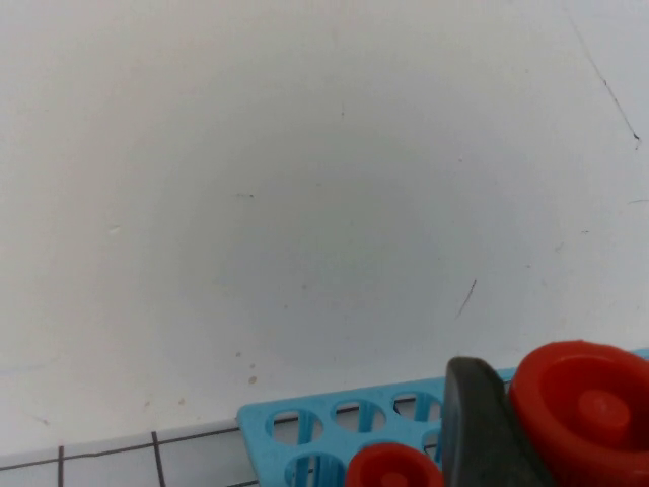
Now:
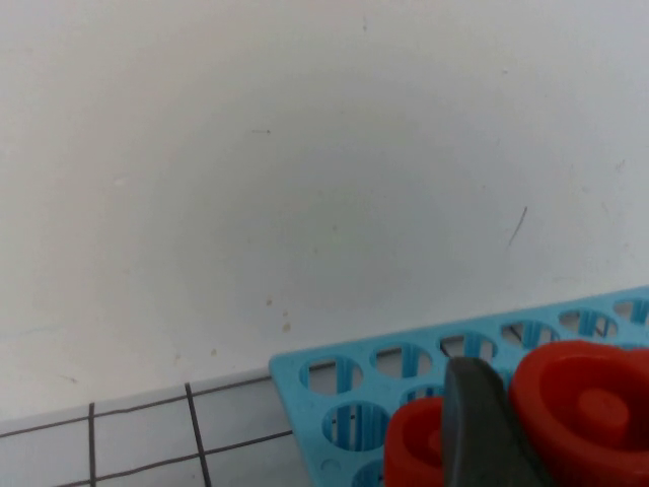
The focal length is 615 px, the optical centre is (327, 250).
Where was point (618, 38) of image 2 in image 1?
[558, 138]
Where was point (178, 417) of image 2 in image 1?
[144, 464]
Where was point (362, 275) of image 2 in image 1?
[326, 335]
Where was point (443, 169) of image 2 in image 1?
[403, 243]
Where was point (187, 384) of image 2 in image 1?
[153, 432]
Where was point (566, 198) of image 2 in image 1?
[511, 274]
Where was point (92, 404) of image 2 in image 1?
[62, 447]
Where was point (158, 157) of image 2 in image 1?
[148, 220]
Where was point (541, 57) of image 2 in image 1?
[491, 151]
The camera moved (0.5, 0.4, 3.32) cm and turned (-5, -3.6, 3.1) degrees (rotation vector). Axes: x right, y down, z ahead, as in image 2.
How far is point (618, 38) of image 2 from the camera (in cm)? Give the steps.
Same point in image 1: (558, 138)
Lens distortion: small
Without the rotation = (558, 138) rotated by (5, 3.6, -3.1) degrees = (600, 64)
Parallax in y = 64 − 38 = 26 px
Pixels from centre = 64 − 250 = -186 px
Depth = (focal length × move down − pixels from centre × move ahead) ÷ parallax = (615 × 0.4 − (-186) × 3.32) ÷ 26 = (246 − (-617.52)) ÷ 26 = 863.52 ÷ 26 = 33.2 cm
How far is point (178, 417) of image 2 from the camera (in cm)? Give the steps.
Same point in image 1: (144, 464)
Lens distortion: small
Without the rotation = (144, 464) rotated by (5, 3.6, -3.1) degrees = (199, 411)
Parallax in x = 199 − 178 = 21 px
Pixels from centre = 199 − 327 = -128 px
Depth = (focal length × move right − pixels from centre × move ahead) ÷ parallax = (615 × 0.5 − (-128) × 3.32) ÷ 21 = (307.5 − (-424.96)) ÷ 21 = 732.46 ÷ 21 = 34.9 cm
